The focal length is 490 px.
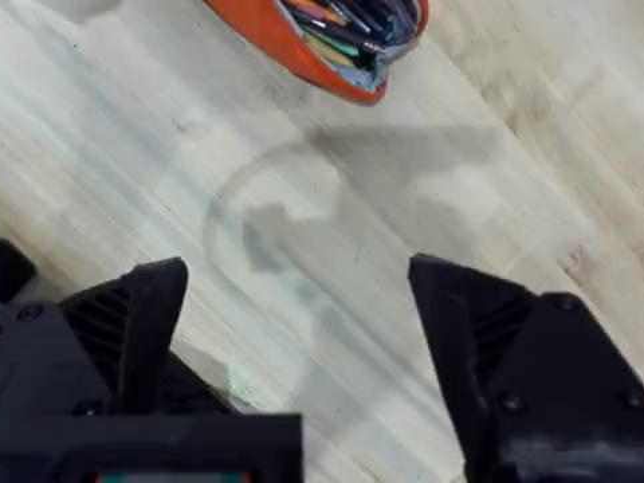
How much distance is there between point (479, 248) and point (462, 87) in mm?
149

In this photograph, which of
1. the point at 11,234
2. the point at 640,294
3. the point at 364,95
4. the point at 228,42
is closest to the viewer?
the point at 364,95

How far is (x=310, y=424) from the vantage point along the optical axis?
20.28 inches

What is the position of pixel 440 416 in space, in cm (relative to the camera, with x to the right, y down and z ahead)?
(12.2, 18.1, 51.7)

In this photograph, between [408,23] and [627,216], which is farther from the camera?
[627,216]

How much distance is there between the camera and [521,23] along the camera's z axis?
0.422m

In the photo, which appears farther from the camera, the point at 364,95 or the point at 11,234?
the point at 11,234

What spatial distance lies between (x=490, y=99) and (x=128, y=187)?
33.6cm

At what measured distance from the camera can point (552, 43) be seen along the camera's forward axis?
1.402 feet

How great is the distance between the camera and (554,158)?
453 mm

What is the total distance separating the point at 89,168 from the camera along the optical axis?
0.441 metres

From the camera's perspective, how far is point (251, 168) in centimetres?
44.6

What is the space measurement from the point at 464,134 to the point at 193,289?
291 millimetres

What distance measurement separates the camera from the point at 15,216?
1.476 ft

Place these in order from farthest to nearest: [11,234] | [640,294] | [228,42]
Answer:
[640,294], [11,234], [228,42]

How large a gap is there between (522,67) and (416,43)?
0.310ft

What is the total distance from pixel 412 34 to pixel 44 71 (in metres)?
0.316

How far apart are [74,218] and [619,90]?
0.504m

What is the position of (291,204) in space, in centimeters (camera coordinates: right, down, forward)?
(-2.9, -3.5, 45.6)

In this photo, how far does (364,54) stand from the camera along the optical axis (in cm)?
39.2

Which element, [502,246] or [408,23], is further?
[502,246]

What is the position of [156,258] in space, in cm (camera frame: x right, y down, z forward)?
(-16.0, 1.6, 46.5)

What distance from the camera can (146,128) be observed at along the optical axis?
434 millimetres
